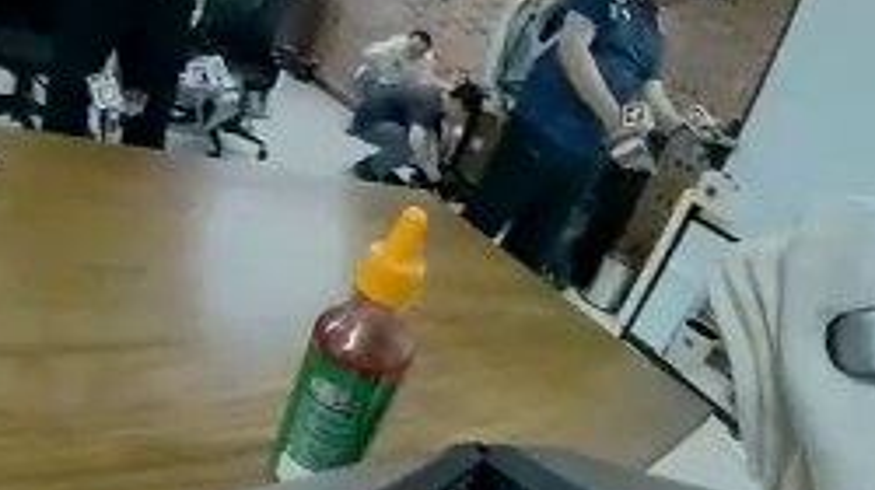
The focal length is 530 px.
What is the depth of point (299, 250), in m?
0.540
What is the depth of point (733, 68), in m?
2.919
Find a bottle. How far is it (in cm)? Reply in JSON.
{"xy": [362, 344], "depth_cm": 24.6}
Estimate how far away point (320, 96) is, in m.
4.859
